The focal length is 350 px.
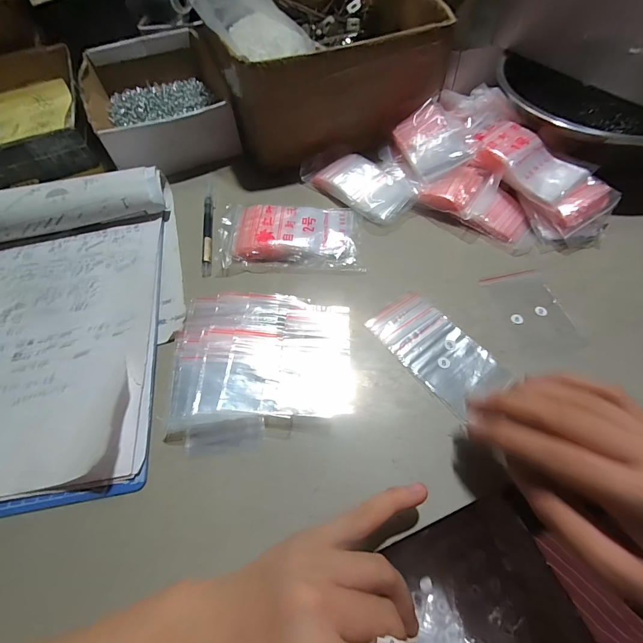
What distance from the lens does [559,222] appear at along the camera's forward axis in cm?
34.7

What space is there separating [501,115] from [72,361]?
0.517 metres

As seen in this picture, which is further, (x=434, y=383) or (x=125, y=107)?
(x=125, y=107)

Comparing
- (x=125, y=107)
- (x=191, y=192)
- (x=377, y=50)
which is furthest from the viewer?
(x=125, y=107)

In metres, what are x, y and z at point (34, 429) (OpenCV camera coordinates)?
(-0.231, 0.087, 0.278)

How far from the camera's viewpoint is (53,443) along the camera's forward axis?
27.1 centimetres

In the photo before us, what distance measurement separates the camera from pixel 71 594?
22.0 centimetres

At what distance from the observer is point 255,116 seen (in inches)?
15.09

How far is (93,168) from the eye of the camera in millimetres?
419

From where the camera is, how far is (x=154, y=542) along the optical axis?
23.1 centimetres

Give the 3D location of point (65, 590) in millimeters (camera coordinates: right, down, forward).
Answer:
(-165, 173, 222)

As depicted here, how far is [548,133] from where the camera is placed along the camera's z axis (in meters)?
0.399

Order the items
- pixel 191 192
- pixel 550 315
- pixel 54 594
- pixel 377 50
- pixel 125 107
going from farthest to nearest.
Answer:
1. pixel 125 107
2. pixel 191 192
3. pixel 377 50
4. pixel 550 315
5. pixel 54 594

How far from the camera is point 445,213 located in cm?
37.9

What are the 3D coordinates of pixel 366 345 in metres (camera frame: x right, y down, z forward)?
(0.039, 0.021, 0.305)

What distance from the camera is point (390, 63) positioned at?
379 millimetres

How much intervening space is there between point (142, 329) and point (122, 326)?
0.021 meters

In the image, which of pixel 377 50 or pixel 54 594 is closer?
pixel 54 594

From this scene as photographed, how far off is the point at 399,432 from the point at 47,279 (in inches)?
14.87

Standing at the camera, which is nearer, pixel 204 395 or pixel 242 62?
pixel 204 395

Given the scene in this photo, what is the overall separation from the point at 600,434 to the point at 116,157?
1.733ft

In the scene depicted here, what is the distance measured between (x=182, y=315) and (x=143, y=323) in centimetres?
3.6

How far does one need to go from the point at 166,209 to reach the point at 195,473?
11.58 inches
